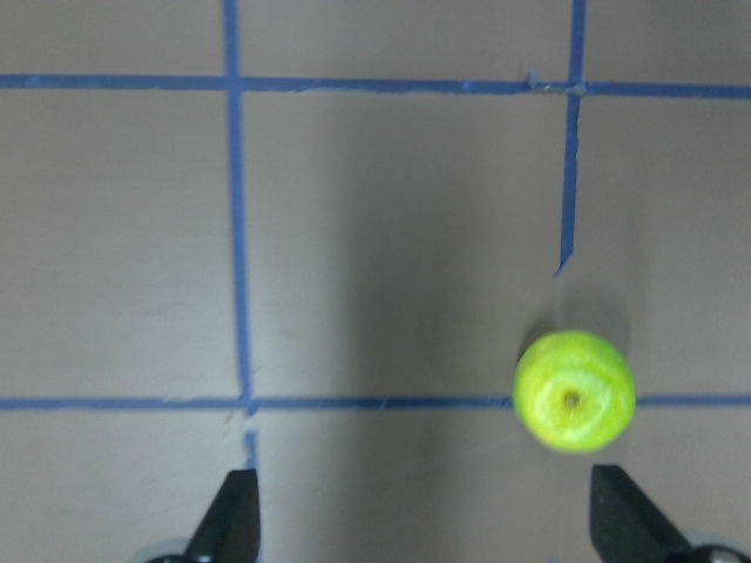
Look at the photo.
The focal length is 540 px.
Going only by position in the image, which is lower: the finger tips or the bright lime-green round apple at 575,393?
The finger tips.
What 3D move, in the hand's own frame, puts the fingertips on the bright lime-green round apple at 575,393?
0.120 m to the right, 0.041 m down, 0.209 m forward.
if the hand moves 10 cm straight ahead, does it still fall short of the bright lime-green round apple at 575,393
Yes.
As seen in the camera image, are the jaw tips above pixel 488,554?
Yes.
